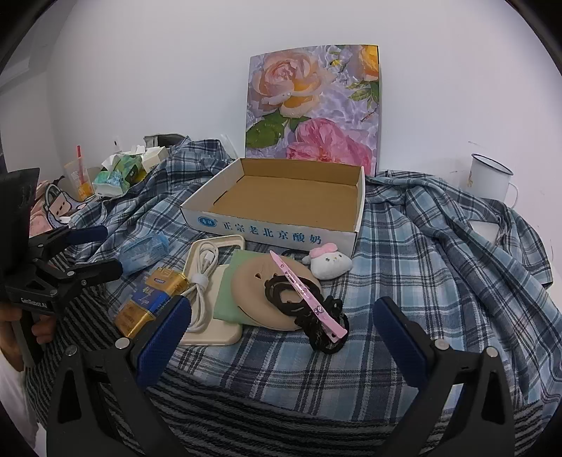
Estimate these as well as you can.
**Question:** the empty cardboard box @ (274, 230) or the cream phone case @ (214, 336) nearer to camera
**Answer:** the cream phone case

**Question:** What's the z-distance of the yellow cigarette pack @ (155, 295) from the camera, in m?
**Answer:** 0.175 m

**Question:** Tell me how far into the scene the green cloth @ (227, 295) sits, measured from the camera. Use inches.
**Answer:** 7.0 in

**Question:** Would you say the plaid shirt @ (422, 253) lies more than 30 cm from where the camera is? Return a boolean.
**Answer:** false

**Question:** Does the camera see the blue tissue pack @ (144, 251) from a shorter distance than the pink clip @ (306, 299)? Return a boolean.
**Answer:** false

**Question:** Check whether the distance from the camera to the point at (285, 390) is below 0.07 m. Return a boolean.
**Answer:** false

